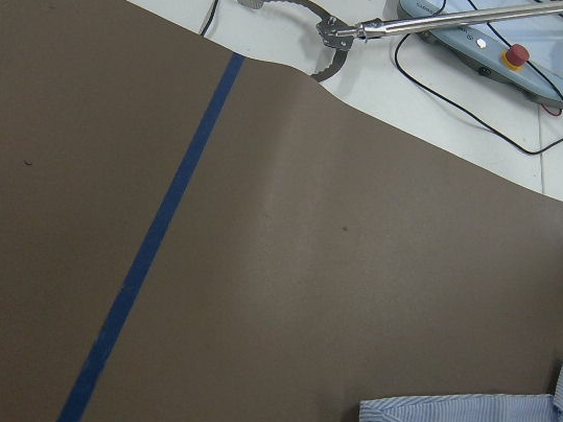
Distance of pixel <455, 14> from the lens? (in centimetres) 62.7 cm
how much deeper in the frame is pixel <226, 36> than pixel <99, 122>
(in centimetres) 22.2 cm
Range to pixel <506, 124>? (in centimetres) 64.3 cm
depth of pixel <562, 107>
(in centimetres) 68.0 cm
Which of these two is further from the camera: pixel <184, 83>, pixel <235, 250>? Pixel <184, 83>
